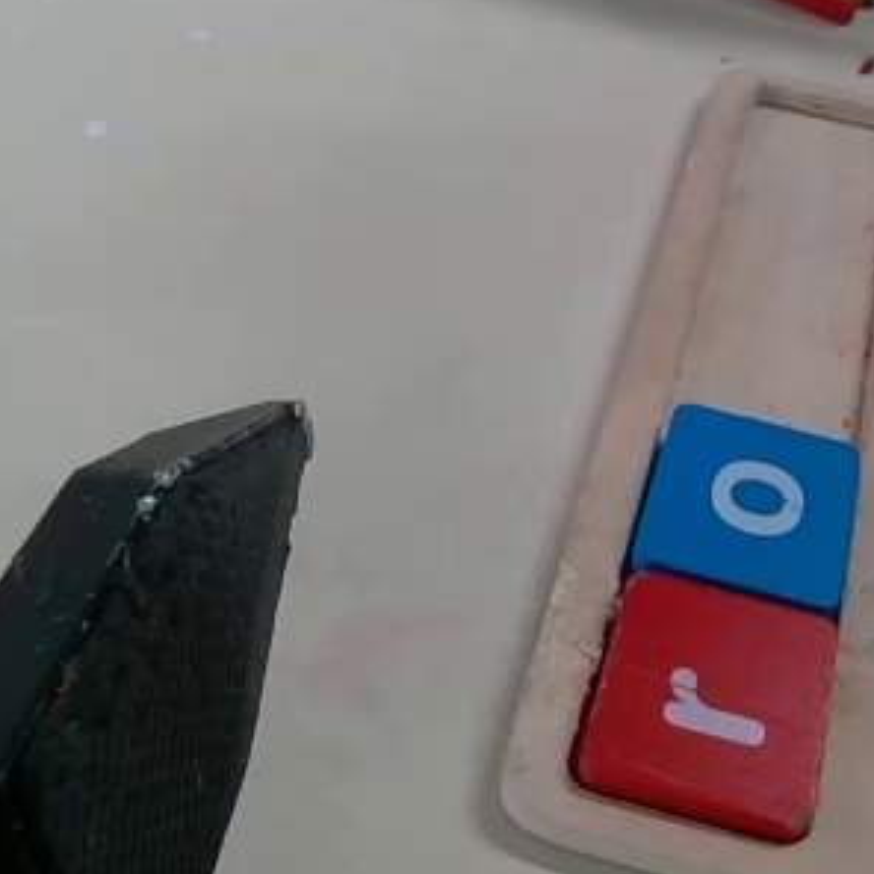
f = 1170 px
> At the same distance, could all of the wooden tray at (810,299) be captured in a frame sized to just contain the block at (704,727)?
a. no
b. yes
a.
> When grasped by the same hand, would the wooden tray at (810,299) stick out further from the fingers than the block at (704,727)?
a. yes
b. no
a.
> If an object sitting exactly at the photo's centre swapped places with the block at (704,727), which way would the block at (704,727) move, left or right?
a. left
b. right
a.
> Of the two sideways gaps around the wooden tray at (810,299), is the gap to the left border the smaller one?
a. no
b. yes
a.
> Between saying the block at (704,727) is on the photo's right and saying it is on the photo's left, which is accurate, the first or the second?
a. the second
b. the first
b.
